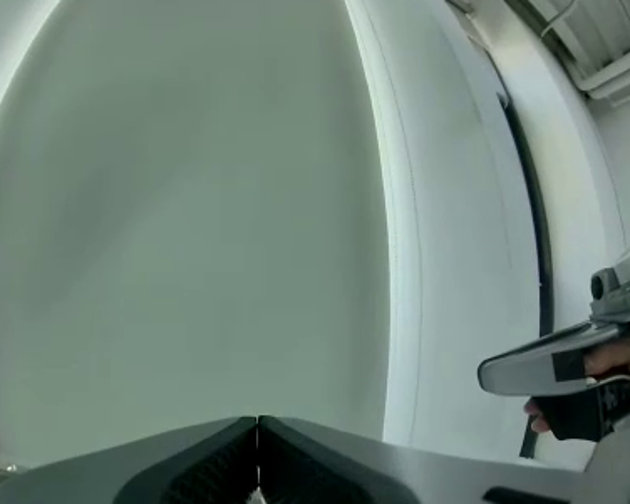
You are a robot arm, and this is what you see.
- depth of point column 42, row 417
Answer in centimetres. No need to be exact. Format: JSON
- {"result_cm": 20}
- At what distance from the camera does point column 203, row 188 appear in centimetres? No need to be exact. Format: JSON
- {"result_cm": 38}
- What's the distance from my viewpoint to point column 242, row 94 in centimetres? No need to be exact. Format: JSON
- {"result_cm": 43}
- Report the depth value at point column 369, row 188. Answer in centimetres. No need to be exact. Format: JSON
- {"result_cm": 49}
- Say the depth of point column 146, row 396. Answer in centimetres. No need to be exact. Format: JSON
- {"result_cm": 28}
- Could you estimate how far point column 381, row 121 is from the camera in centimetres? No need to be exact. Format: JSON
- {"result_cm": 52}
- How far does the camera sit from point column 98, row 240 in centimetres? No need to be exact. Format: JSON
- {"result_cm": 30}
